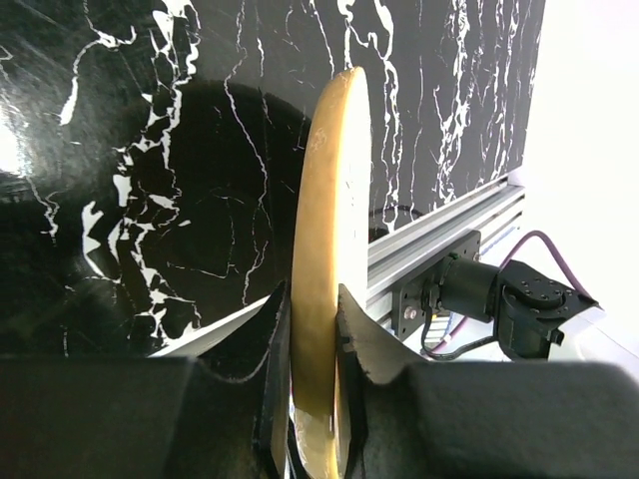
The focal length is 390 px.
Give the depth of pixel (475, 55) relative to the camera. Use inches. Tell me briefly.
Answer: Its depth is about 16.0 in.
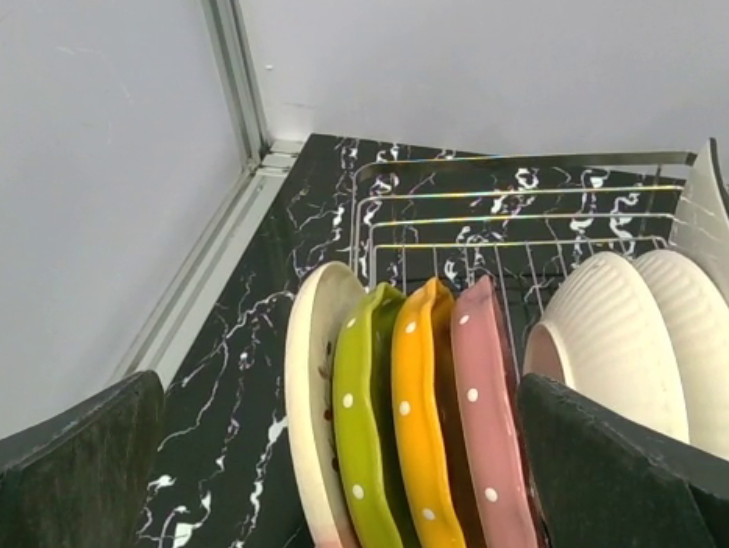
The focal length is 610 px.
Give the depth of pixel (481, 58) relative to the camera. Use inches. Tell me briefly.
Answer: Its depth is about 25.6 in.
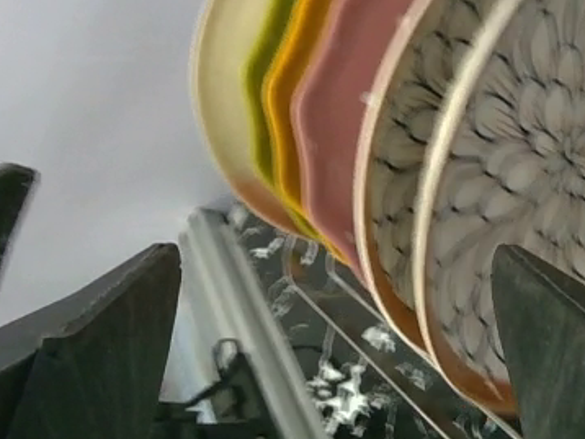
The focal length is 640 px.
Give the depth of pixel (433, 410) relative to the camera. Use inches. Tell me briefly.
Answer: Its depth is about 17.1 in.
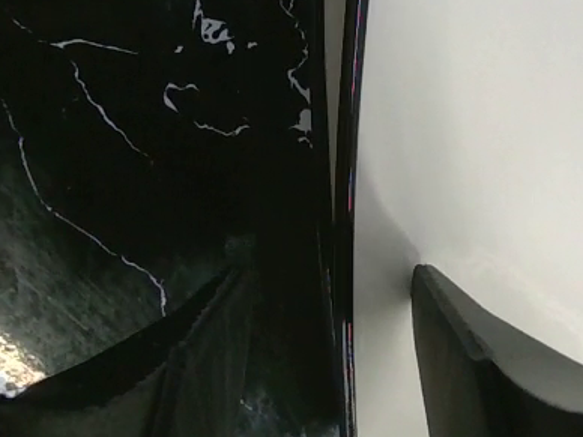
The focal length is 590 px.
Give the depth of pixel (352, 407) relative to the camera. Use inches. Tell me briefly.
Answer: Its depth is about 6.5 in.
